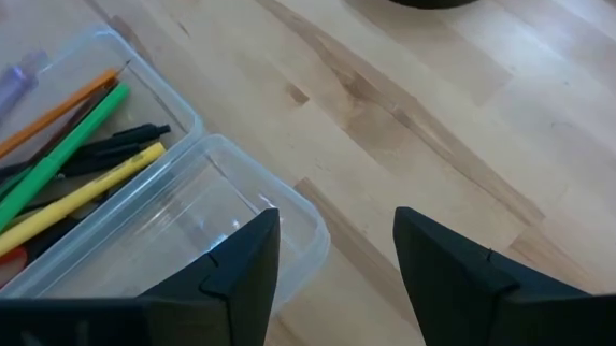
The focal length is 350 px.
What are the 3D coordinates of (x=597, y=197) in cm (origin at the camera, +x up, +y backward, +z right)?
(-1.7, -23.7, 20.1)

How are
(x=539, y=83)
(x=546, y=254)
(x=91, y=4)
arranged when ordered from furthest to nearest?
(x=91, y=4), (x=539, y=83), (x=546, y=254)

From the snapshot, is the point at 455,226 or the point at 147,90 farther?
the point at 147,90

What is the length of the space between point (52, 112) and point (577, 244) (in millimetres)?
384

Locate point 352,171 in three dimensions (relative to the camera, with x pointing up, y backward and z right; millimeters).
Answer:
(1, -248, 31)

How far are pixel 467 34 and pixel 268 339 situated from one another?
0.903ft

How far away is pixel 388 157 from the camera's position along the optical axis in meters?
0.251

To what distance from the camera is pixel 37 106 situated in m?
0.272

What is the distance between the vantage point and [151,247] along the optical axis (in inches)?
9.21

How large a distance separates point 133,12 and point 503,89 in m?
0.314

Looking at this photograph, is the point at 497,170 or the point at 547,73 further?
the point at 547,73

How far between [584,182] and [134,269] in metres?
0.313

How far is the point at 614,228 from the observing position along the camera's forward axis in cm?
23.0

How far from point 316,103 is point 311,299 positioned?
140mm

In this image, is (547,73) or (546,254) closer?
(546,254)

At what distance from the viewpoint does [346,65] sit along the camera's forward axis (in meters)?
0.278

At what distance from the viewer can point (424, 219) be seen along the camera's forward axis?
95mm

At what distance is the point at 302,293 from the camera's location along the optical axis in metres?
0.222

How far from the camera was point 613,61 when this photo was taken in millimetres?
272

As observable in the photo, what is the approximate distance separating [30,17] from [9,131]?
0.363ft

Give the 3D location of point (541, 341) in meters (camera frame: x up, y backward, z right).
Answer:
(-0.024, -0.050, 0.034)

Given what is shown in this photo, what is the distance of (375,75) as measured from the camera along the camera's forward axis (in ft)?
0.898

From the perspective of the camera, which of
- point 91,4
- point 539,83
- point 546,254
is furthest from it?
point 91,4
